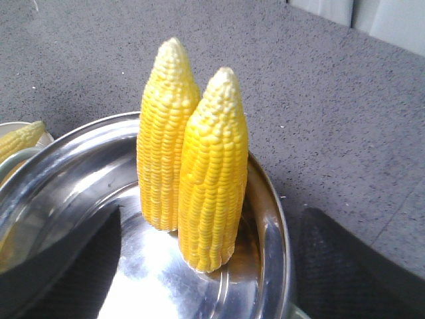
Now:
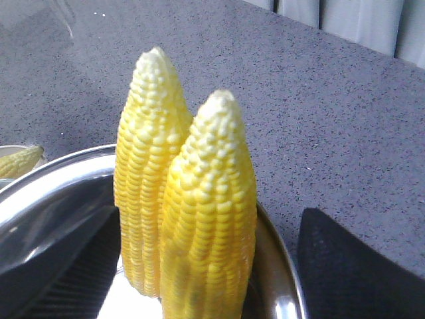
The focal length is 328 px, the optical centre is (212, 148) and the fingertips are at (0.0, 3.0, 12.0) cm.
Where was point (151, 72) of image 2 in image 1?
[172, 55]
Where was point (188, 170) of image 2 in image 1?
[203, 122]
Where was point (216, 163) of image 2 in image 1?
[223, 116]
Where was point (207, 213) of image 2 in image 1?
[218, 150]
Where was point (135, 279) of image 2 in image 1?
[154, 216]
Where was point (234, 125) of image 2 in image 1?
[234, 90]
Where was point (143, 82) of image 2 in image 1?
[165, 63]
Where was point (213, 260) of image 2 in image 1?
[221, 184]
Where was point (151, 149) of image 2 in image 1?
[171, 112]
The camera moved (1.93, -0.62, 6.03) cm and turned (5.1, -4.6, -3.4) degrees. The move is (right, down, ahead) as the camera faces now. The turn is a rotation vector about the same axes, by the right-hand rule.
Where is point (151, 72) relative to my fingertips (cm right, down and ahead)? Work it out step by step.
In image 1: (172, 55)
Lens distortion: small
With the camera's turn undone = (172, 55) rotated by (-5.1, 4.6, 3.4) degrees = (204, 85)
Parallax in x = 204 − 151 = 53 px
Pixels from centre = 204 − 212 = -8 px
Depth = (focal length × move right − pixels from centre × move ahead) / parallax = (328 × 1.93 − (-8) × 6.03) / 53 = (633.04 − (-48.24)) / 53 = 681.28 / 53 = 12.9 cm
Right of the camera = (x − centre x) × depth / focal length = (151 − 212) × 12.9 / 328 = -2.4 cm
Down from the camera = (y − centre y) × depth / focal length = (72 − 148) × 12.9 / 328 = -3.0 cm
Offset = (right, down, depth) − fingertips = (-2.4, -3.0, 12.9) − (0.0, 3.0, 12.0) = (-2.4, -6.0, 0.9) cm
Between the fingers? no
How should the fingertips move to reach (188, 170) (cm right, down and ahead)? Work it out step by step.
In image 1: (203, 122)
Lens distortion: small
With the camera's turn undone = (203, 122) rotated by (-5.1, 4.6, 3.4) degrees = (230, 152)
Parallax in x = 230 − 188 = 42 px
Pixels from centre = 230 − 212 = 18 px
Depth = (focal length × move right − pixels from centre × move ahead) / parallax = (328 × 1.93 − 18 × 6.03) / 42 = (633.04 − 108.54) / 42 = 524.5 / 42 = 12.5 cm
Right of the camera = (x − centre x) × depth / focal length = (188 − 212) × 12.5 / 328 = -0.9 cm
Down from the camera = (y − centre y) × depth / focal length = (170 − 148) × 12.5 / 328 = 0.8 cm
Offset = (right, down, depth) − fingertips = (-0.9, 0.8, 12.5) − (0.0, 3.0, 12.0) = (-0.9, -2.2, 0.5) cm
Between the fingers? no
